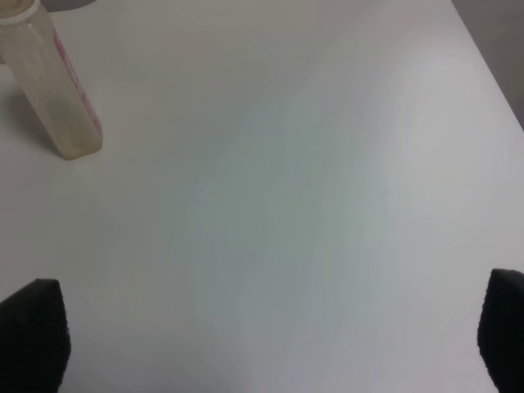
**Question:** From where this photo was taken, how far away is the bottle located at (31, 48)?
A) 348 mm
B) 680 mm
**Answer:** A

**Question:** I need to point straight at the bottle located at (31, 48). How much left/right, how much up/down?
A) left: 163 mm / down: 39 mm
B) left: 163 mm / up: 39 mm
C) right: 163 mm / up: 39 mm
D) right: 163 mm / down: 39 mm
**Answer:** B

